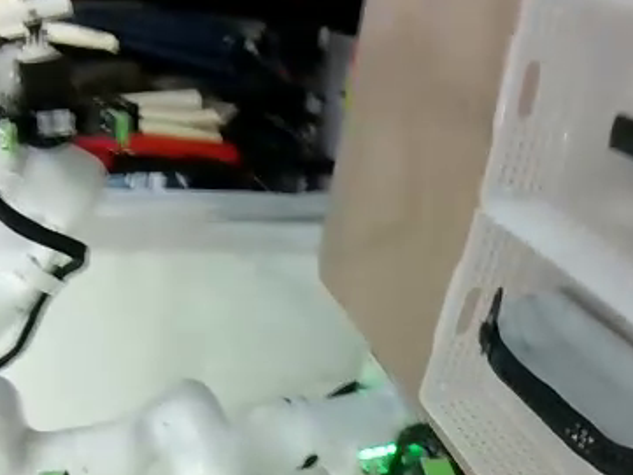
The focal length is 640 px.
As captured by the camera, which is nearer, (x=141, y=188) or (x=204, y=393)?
(x=204, y=393)

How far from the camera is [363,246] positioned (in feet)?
2.95

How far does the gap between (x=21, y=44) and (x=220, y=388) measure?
173.4 centimetres

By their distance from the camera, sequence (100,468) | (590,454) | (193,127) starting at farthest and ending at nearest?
(193,127), (100,468), (590,454)

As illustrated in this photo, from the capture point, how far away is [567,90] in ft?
1.74

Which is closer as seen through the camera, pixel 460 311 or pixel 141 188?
pixel 460 311

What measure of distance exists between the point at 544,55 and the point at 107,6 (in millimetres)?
1431

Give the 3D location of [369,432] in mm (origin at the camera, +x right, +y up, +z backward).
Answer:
(88, -308, -981)

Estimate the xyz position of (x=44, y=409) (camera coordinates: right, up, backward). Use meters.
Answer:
(-0.886, -0.558, -1.895)

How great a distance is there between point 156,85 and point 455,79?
4.383ft

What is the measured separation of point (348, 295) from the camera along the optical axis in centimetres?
93.7

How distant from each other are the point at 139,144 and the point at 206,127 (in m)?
0.22

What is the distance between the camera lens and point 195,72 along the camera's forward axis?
1.84m

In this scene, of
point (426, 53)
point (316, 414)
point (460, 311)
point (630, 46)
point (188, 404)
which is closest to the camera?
point (630, 46)

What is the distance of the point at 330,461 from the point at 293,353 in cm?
125.9

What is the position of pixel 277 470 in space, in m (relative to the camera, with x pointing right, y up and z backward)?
(-0.054, -0.353, -0.920)

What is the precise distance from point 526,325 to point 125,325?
1.61 metres

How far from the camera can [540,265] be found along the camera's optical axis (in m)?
0.58

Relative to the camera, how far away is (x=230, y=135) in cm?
214.3

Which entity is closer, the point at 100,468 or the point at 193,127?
the point at 100,468

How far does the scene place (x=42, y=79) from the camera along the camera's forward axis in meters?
0.57

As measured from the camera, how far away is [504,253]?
0.58 m

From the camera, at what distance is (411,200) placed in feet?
2.58
